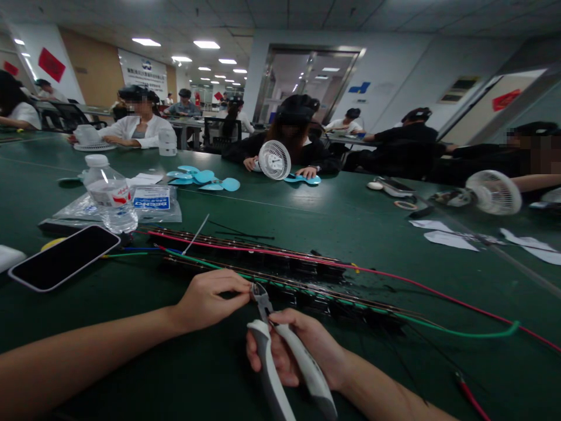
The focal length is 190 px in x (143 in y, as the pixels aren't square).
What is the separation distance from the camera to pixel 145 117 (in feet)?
3.866

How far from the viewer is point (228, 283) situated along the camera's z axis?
246mm

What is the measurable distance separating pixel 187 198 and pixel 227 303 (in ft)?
1.563

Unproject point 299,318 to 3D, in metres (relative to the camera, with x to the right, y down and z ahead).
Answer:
(0.020, 0.173, 0.246)

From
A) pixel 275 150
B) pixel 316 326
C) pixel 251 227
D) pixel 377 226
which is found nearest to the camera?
pixel 316 326

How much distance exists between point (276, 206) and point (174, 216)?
1.113 ft

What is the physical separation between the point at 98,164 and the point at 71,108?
3678mm

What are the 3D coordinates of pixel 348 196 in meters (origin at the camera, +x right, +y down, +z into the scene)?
(0.255, -0.077, 0.878)

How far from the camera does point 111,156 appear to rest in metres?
0.897

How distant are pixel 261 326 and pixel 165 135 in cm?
110.3

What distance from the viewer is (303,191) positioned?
823mm

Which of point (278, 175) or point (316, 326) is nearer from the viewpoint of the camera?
point (316, 326)

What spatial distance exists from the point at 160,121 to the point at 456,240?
172.5 centimetres

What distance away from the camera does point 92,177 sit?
25.3 centimetres

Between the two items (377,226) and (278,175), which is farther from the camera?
(278,175)

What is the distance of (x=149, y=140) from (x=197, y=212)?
39.83 inches

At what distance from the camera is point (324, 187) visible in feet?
3.036

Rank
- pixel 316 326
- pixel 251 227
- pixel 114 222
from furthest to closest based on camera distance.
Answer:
pixel 251 227 → pixel 114 222 → pixel 316 326

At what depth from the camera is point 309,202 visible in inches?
29.43

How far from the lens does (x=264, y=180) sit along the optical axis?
2.856 ft

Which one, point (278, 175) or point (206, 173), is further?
point (278, 175)

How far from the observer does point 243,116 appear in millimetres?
2316

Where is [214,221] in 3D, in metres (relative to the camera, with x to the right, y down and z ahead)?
(-0.181, 0.041, 0.492)
